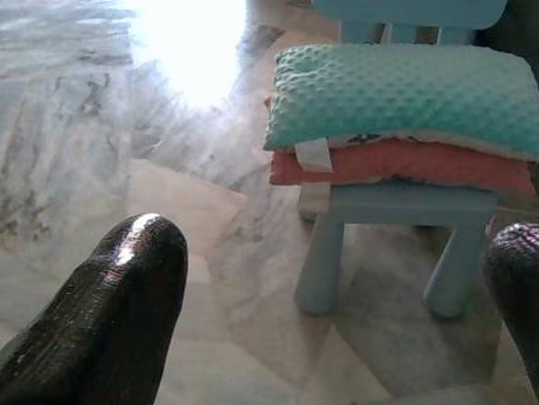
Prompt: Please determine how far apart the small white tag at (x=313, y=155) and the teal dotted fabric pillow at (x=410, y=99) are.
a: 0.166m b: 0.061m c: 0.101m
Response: a

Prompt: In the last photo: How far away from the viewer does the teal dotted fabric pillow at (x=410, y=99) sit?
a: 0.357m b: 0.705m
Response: b

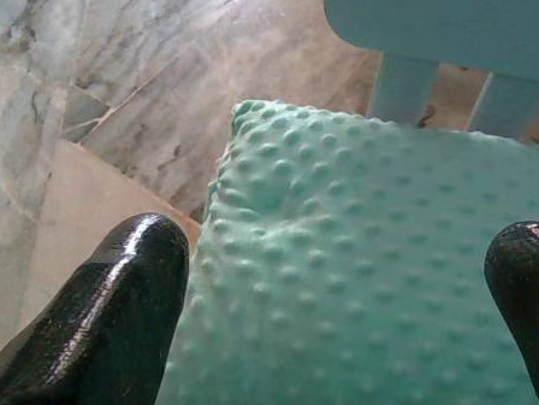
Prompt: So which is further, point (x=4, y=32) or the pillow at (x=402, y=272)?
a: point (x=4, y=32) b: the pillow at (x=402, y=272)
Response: a

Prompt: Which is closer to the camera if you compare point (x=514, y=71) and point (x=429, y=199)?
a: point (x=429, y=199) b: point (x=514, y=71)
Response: a

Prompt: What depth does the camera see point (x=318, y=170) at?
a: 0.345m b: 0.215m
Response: a

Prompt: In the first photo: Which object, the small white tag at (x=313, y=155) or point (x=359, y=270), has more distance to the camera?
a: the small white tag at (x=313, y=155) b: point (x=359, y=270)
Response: b

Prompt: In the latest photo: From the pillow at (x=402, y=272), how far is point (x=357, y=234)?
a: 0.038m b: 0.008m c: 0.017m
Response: a

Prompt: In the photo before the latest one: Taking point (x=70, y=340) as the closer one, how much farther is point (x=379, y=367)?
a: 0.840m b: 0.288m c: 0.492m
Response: a

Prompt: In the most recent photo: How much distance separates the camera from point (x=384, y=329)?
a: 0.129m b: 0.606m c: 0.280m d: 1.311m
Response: c

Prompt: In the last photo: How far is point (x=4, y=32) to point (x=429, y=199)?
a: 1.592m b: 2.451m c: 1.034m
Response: c

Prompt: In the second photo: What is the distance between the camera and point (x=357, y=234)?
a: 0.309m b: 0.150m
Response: a

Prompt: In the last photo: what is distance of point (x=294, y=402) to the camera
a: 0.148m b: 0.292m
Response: b

